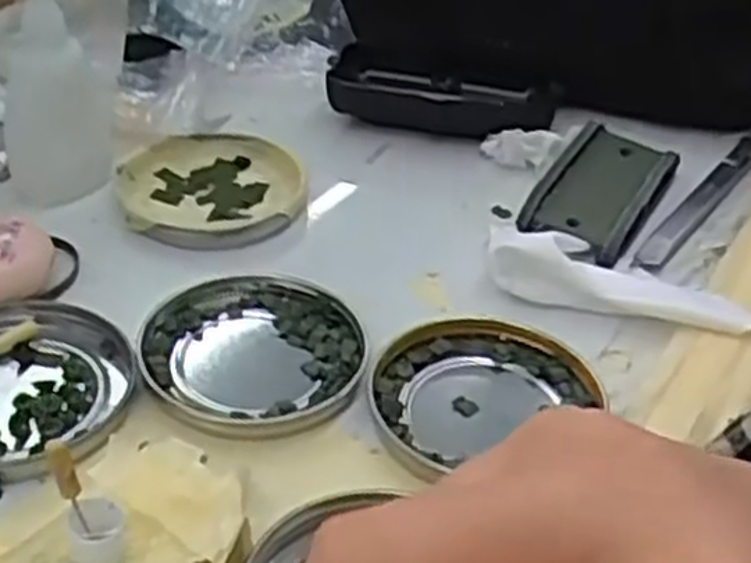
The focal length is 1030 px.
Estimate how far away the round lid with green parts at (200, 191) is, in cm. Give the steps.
Edges: (115, 191), (308, 191)
Physical span ~ 8.4 cm
Apparent span = 308 - 115 = 193 px
Depth = focal length * physical span / apparent span = 1030 * 8.4 / 193 = 44.8 cm
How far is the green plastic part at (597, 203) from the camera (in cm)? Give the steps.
Edges: (660, 150), (598, 265)
Physical span ~ 5.7 cm
Apparent span = sqrt((660 - 598)**2 + (265 - 150)**2) = 131 px
Depth = focal length * physical span / apparent span = 1030 * 5.7 / 131 = 44.8 cm
